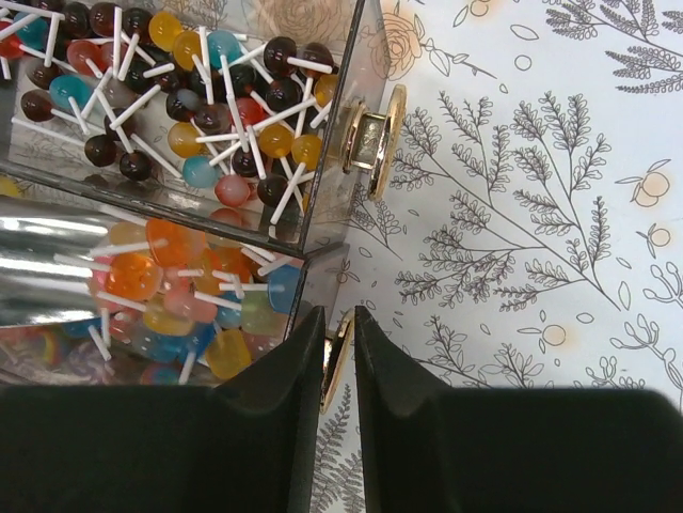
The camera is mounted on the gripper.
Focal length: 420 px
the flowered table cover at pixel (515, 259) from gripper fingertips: 8.0 centimetres.
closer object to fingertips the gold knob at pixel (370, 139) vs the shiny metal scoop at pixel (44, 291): The gold knob.
